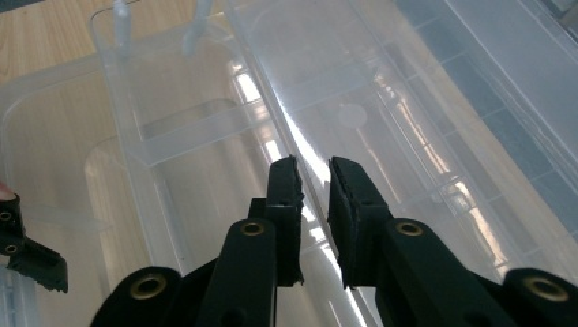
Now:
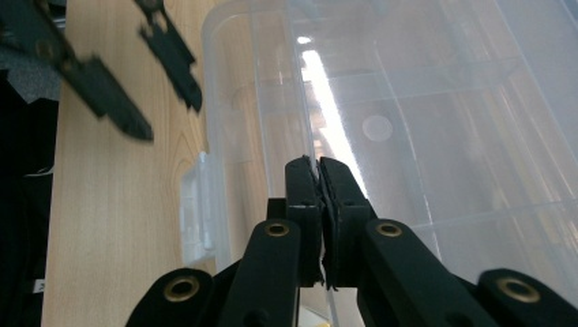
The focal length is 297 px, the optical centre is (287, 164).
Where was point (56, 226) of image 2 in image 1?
out of view
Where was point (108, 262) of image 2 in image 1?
out of view
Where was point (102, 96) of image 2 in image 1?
moved
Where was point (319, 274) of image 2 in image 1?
on the gripper
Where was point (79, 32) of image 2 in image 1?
out of view
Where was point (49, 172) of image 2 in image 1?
out of view
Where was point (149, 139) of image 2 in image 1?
moved
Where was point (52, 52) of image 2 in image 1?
moved
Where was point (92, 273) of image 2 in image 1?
out of view
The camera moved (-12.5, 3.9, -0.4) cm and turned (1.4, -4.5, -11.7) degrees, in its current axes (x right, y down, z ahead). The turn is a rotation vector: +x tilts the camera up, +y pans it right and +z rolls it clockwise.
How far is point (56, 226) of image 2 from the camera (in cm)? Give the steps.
Match in image 1: out of view, so can't triangulate
Estimated depth ≈ 26.9 cm
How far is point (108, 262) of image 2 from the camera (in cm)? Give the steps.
Match in image 1: out of view, so can't triangulate
Estimated depth ≈ 25.8 cm
